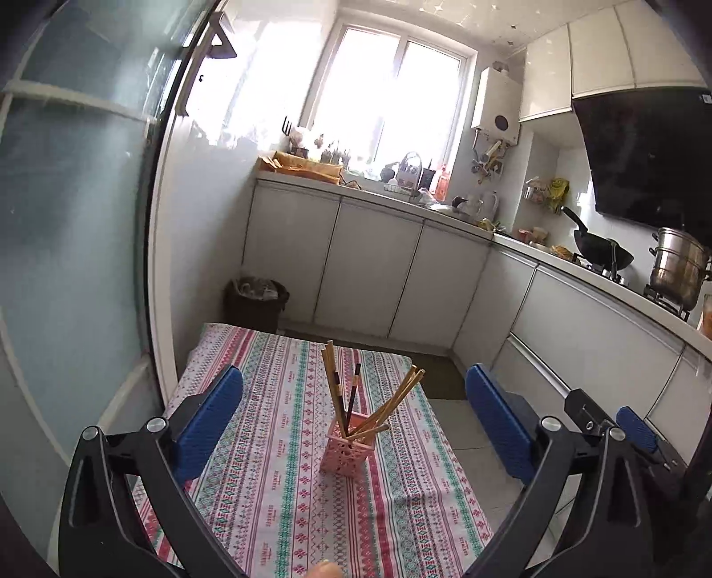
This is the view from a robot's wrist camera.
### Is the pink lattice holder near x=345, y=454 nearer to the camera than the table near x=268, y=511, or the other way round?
It looks like the table is nearer.

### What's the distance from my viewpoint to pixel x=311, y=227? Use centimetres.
Estimated at 123.1 cm.

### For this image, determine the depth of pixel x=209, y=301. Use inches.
Somewhere near 35.2 in.

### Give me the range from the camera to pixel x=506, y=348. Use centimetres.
The depth is 106.5 cm.

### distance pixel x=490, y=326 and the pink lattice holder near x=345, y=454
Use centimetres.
roughly 106.5 cm

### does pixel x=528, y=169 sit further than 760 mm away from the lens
Yes.

